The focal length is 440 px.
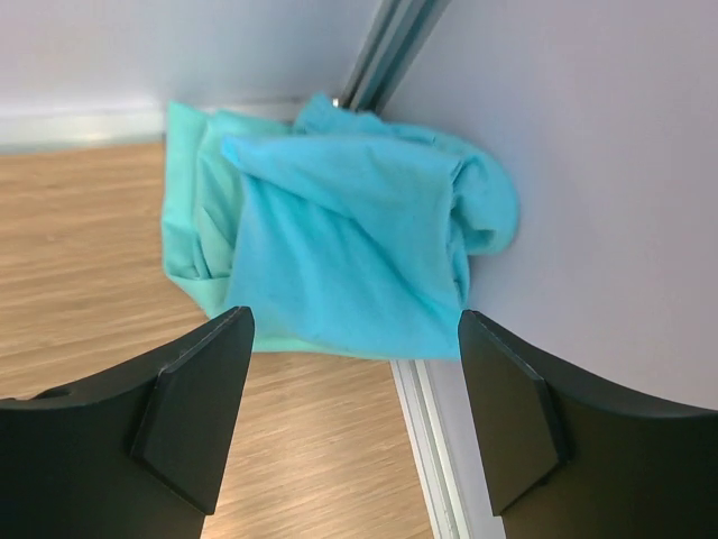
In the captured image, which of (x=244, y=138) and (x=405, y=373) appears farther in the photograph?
(x=405, y=373)

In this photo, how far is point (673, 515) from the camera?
0.177 ft

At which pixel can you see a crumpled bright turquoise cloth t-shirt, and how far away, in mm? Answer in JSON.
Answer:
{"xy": [348, 241], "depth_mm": 316}

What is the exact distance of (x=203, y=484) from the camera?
4.26 inches

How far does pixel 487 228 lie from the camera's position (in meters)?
0.275

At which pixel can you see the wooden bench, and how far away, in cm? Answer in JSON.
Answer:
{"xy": [79, 270], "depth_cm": 31.6}

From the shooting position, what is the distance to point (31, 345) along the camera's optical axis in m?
0.297

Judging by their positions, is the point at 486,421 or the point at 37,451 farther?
the point at 486,421

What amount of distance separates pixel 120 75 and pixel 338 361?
10.73 inches

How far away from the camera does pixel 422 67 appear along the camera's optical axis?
34.0 centimetres

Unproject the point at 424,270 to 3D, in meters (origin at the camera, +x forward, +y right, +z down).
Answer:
(0.301, 0.044, 0.001)

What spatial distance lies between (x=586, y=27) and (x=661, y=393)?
0.558 ft

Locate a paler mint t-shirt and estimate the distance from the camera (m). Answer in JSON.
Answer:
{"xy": [189, 253], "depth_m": 0.324}

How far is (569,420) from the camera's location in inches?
2.89

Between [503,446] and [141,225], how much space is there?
31.5 cm

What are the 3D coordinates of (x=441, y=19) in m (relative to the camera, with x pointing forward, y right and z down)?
(0.306, 0.057, -0.175)

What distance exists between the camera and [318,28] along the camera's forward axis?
0.330 m

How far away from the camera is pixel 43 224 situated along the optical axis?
0.316 m

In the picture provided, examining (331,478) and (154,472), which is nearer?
(154,472)

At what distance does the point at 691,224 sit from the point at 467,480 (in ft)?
0.860
